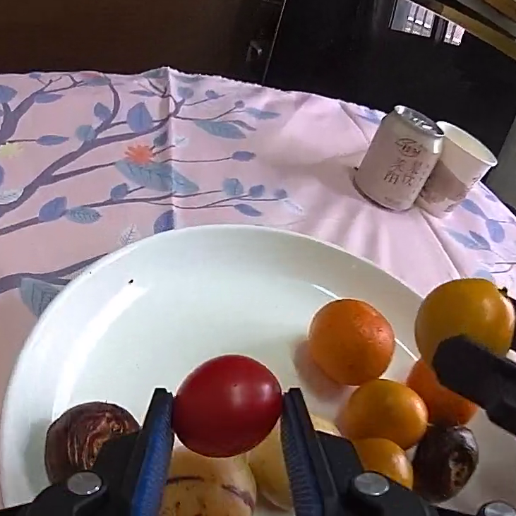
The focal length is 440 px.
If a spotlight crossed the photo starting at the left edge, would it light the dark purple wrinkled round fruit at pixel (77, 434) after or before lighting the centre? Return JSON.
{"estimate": "before"}
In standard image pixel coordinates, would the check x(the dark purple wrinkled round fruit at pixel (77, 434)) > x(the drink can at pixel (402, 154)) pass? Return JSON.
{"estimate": "no"}
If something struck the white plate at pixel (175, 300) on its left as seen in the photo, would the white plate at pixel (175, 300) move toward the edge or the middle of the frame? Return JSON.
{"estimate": "the middle"}
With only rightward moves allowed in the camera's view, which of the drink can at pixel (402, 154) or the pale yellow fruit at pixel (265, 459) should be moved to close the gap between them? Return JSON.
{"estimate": "the pale yellow fruit"}
